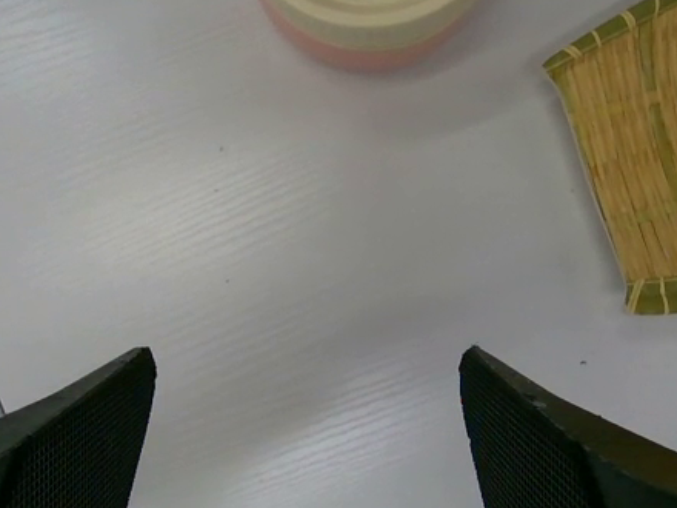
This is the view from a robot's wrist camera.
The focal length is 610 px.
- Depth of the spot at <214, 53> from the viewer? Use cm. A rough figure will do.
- 31 cm
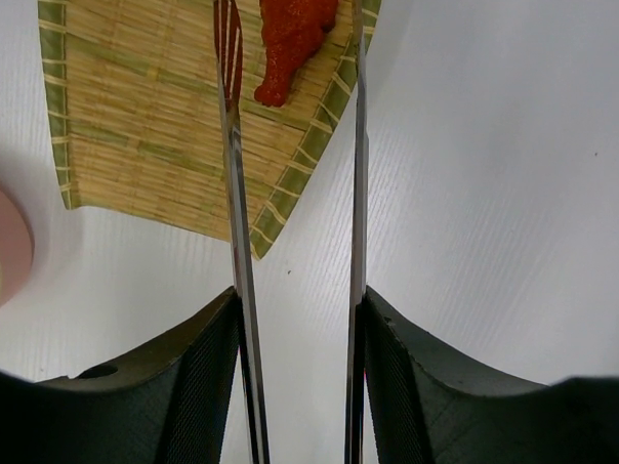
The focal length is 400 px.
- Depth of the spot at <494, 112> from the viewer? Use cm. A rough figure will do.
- 26 cm
